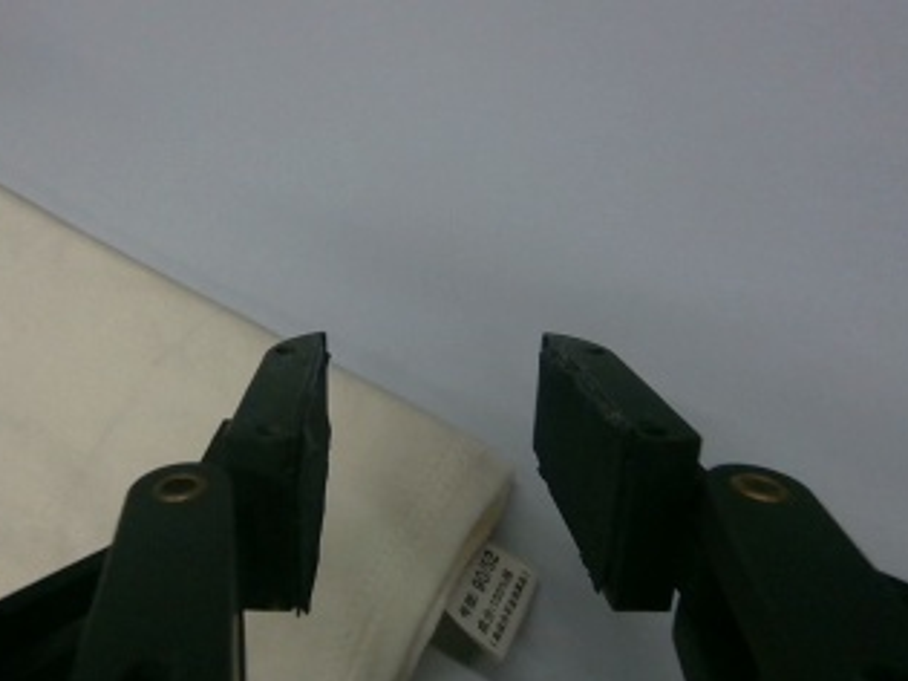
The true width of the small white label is 1.4 cm.
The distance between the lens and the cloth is 15.5 cm.
